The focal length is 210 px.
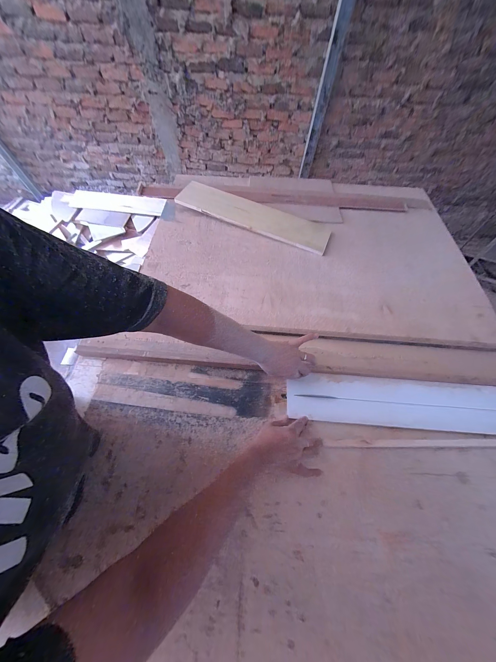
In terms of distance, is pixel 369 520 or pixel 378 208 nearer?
pixel 369 520

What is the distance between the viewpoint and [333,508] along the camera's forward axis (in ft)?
1.49

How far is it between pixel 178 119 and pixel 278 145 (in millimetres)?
740

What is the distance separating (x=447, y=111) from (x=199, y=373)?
8.453 ft

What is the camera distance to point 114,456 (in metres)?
0.47

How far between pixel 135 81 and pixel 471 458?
7.976 feet

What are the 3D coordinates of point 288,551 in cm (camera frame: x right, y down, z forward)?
(8.0, 43.6, 41.5)

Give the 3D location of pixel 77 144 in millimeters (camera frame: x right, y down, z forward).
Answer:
(-1346, -1466, 1657)

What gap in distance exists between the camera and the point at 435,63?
4.443 feet

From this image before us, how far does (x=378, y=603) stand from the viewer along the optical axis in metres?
0.39

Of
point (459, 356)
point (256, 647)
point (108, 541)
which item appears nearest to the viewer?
point (256, 647)

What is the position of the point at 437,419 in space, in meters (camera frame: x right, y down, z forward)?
(0.478, 0.222, 0.529)

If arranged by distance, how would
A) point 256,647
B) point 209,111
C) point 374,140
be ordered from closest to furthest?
point 256,647 < point 209,111 < point 374,140

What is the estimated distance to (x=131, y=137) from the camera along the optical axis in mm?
1579

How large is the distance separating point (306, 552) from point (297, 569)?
31 mm

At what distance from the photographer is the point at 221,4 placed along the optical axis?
1092 millimetres

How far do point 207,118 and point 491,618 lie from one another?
8.011 feet

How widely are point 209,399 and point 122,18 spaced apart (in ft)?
6.54

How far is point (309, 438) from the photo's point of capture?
0.47m

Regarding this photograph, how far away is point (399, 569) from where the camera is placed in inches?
16.37

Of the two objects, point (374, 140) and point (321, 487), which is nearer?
point (321, 487)

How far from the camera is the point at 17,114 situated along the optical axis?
1.51 m
